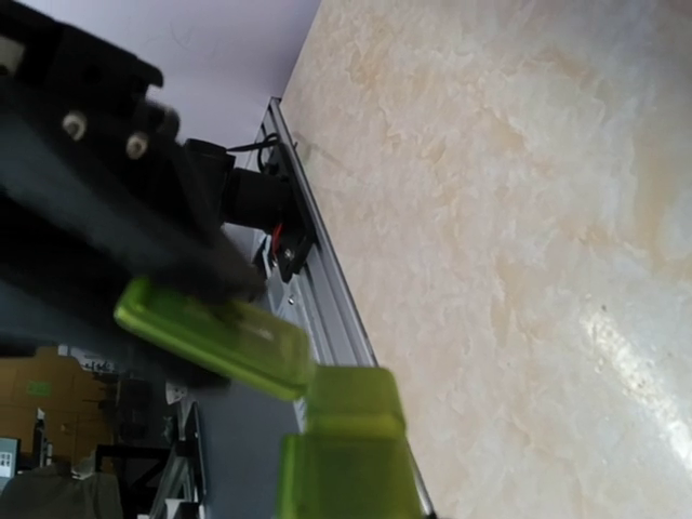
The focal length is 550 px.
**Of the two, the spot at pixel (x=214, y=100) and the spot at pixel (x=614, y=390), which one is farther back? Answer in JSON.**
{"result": "spot at pixel (x=214, y=100)"}

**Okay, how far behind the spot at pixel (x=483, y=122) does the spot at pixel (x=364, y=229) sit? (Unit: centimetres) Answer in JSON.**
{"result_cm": 11.8}

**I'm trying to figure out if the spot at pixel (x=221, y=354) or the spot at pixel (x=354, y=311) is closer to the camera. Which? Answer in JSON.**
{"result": "spot at pixel (x=221, y=354)"}

